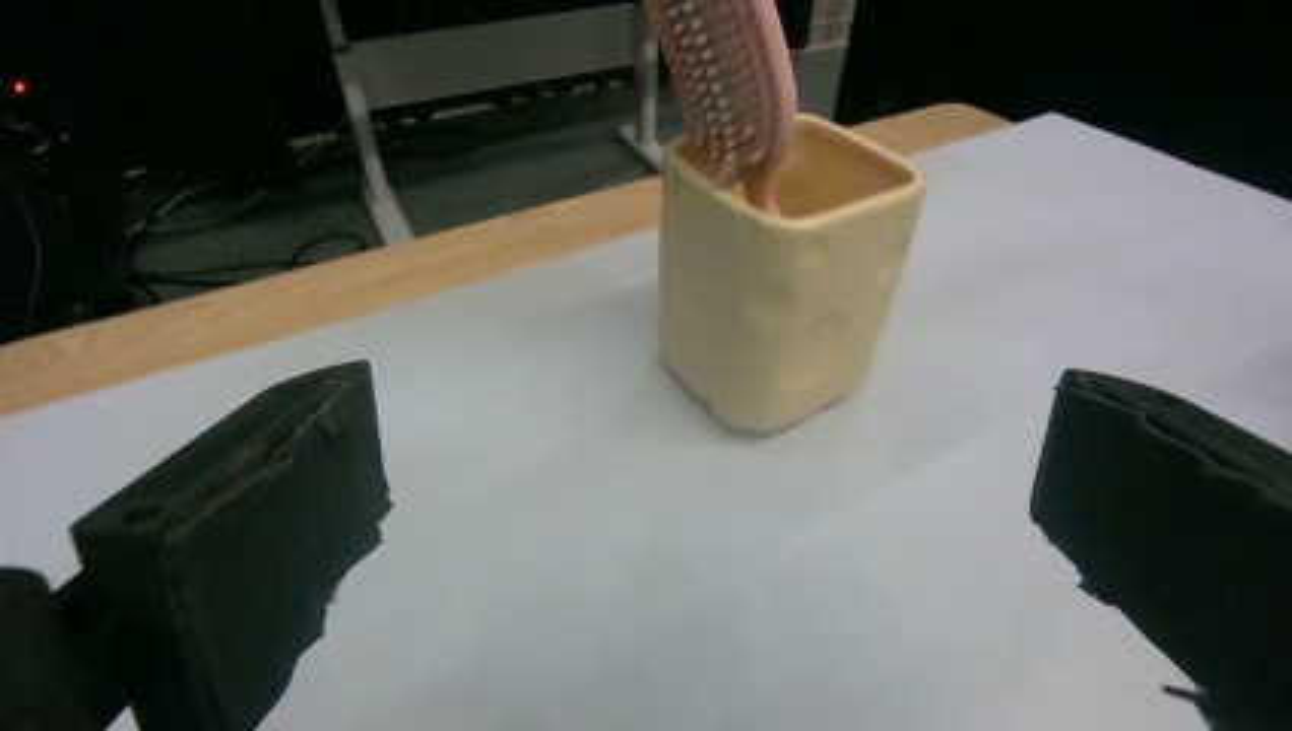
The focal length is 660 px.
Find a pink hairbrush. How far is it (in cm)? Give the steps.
Position in the image: (720, 35)
Edge pixels: (684, 115), (794, 77)
Span in pixels = √((794 − 684)² + (115 − 77)²) = 116 px
Actual span ≈ 3.8 cm
Distance = focal length × actual span ÷ span in pixels = 660 × 3.8 ÷ 116 = 21.6 cm
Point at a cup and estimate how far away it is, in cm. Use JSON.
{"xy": [778, 281], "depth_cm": 23.5}
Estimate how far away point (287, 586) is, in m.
0.067
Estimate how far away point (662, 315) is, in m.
0.305
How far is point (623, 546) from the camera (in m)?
0.256
